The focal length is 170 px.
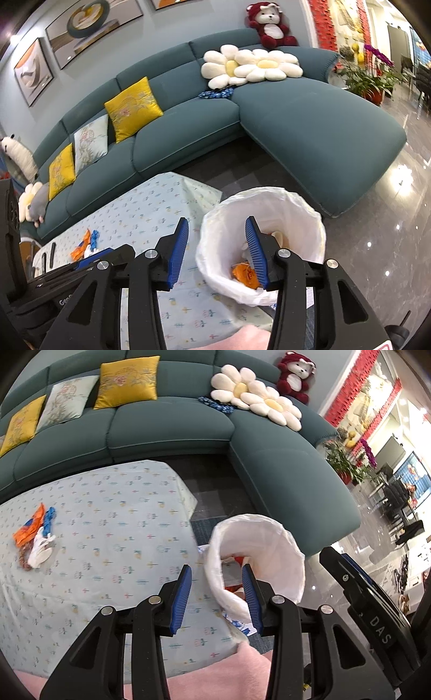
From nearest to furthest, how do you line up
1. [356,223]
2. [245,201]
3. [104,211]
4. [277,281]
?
1. [277,281]
2. [245,201]
3. [104,211]
4. [356,223]

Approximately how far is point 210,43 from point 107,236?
1592 mm

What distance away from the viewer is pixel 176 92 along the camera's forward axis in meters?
1.19

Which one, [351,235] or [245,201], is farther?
[351,235]

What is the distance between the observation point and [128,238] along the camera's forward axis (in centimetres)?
42.5

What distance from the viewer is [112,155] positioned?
978 millimetres

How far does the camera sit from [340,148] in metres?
0.45

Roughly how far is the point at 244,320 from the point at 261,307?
109mm

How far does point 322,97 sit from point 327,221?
634mm

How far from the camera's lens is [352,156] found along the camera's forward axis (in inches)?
16.45

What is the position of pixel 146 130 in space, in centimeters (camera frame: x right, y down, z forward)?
(-47.9, -34.2, 103.1)

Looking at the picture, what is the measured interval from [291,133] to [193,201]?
442 mm

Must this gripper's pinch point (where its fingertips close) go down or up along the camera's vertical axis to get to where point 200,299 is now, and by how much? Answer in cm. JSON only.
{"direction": "down", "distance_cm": 19.7}

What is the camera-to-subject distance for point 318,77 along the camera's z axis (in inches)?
35.96

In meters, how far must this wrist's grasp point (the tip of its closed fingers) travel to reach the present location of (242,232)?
0.35

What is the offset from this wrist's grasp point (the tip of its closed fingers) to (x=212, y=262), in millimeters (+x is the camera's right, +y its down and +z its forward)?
(-9, 122, 172)

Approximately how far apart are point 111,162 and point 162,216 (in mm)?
758

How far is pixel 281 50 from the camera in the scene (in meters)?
1.09

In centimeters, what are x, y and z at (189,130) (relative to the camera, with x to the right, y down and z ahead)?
(-15.0, -28.1, 89.9)

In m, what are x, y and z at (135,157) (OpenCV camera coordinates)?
(-0.477, -0.137, 0.897)

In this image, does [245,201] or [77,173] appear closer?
[245,201]

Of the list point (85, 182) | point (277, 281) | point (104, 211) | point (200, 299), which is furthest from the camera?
point (85, 182)

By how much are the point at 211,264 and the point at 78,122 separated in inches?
66.28

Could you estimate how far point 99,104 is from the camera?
43.47 inches

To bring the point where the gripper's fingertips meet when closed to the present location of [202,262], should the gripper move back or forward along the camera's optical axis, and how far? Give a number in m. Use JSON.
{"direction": "forward", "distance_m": 0.152}

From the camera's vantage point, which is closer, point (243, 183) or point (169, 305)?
point (169, 305)

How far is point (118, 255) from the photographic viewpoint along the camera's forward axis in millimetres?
120
